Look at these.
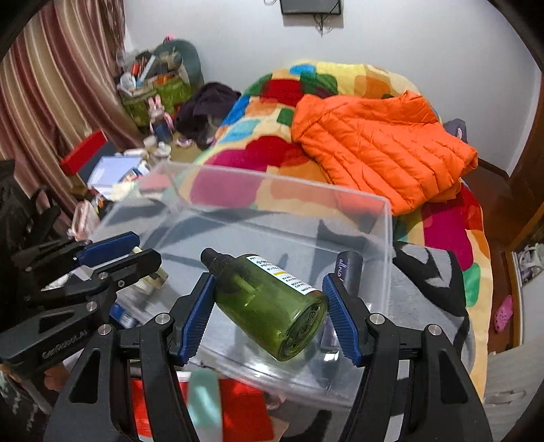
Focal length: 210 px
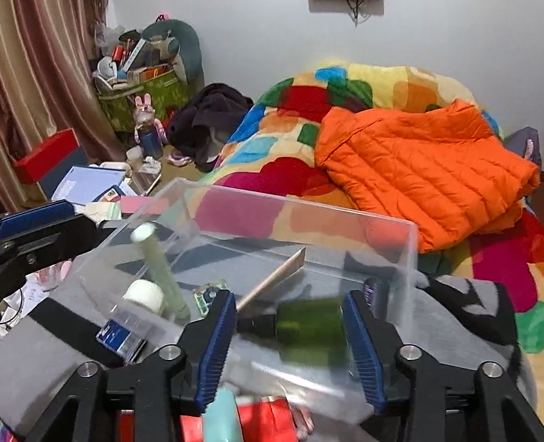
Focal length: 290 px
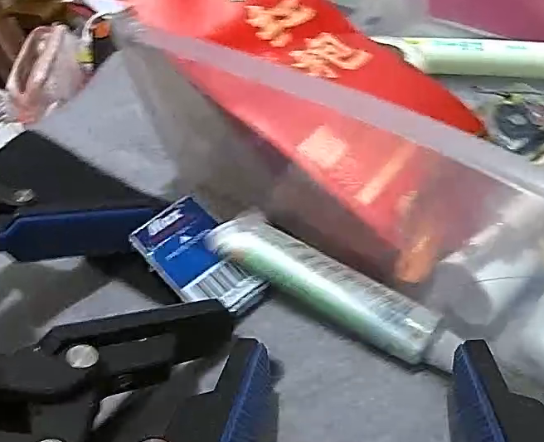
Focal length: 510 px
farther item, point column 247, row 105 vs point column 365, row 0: point column 365, row 0
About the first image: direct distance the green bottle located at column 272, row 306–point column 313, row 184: 12 centimeters
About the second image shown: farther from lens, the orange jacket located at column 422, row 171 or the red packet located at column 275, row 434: the orange jacket
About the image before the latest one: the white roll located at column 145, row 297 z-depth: 23 centimeters
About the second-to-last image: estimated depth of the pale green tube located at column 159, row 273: 21 centimeters
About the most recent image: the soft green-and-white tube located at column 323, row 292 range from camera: 14 centimeters
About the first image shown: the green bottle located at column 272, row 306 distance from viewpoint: 9 centimeters
